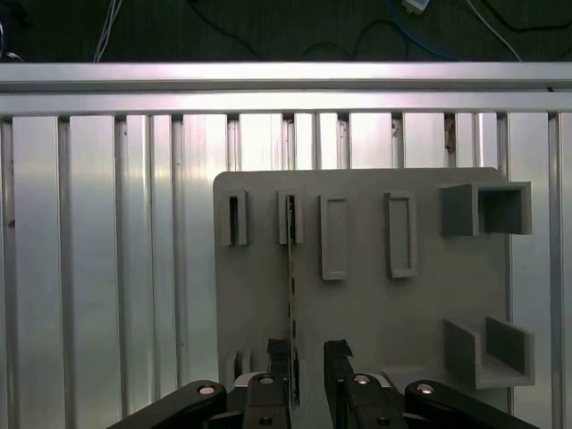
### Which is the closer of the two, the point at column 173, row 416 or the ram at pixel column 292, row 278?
the point at column 173, row 416

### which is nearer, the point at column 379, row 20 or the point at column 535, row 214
the point at column 535, row 214

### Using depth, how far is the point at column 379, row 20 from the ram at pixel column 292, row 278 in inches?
about 43.4 in

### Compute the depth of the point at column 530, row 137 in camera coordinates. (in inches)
about 10.3 in

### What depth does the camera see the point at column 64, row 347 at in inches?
about 9.8 in

